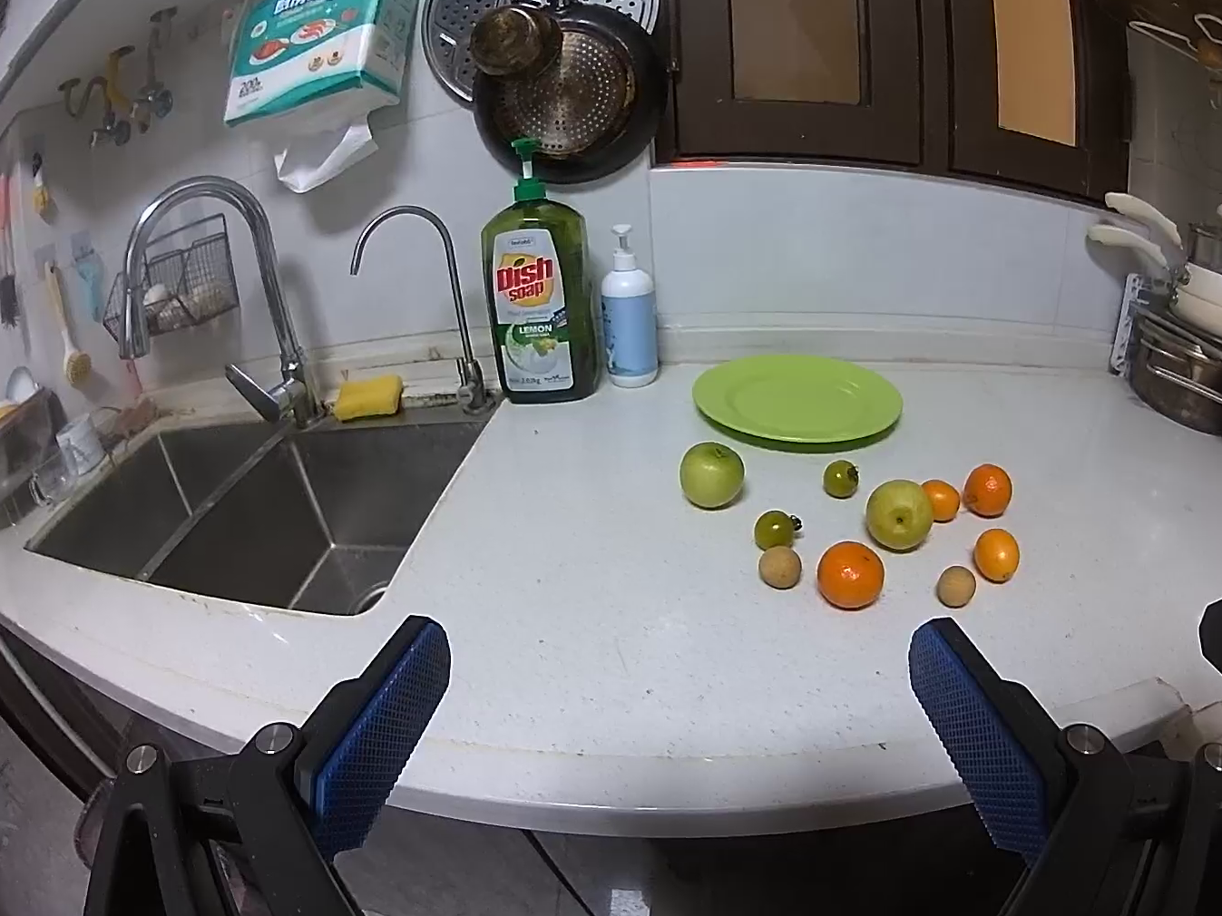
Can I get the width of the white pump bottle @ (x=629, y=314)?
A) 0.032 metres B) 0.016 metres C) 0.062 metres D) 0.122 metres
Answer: C
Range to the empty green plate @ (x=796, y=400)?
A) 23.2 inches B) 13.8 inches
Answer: A
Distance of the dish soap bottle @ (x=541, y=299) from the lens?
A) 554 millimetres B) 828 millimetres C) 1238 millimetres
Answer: A
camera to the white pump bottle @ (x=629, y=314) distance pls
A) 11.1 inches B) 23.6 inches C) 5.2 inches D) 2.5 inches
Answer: B
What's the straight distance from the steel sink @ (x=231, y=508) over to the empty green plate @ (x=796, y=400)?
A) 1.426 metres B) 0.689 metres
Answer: B
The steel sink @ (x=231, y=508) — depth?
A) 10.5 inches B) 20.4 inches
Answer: B
